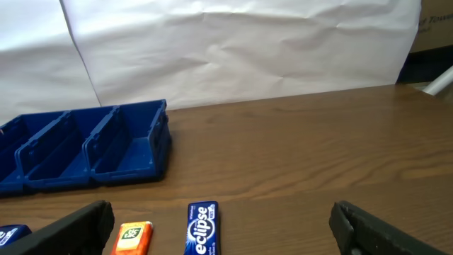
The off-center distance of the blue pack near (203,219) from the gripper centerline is 3 cm to the left.
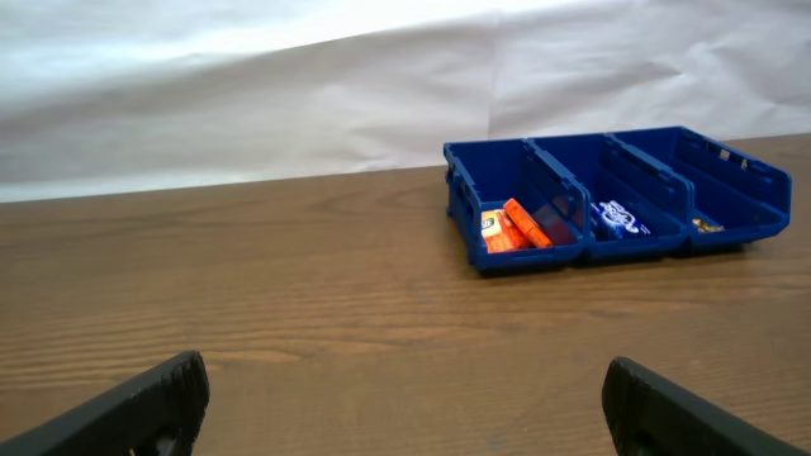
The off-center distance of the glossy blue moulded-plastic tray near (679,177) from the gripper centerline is 24 cm to the right.
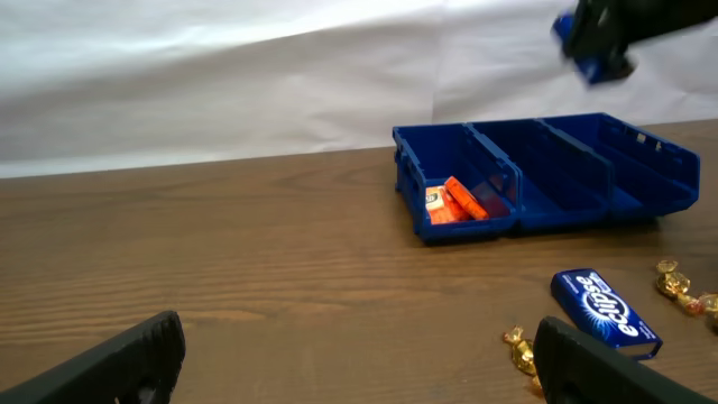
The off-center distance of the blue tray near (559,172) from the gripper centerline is 23 cm to the right.
